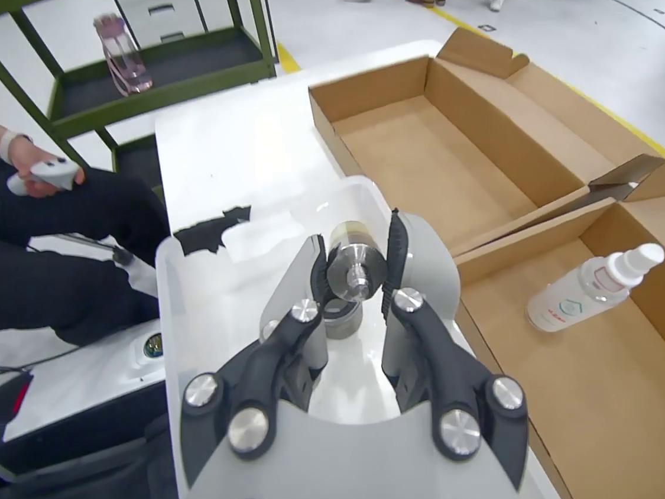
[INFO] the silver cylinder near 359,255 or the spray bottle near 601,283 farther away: The spray bottle.
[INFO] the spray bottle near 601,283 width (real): 1.5 inches.
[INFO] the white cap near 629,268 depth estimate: 7.1 inches.
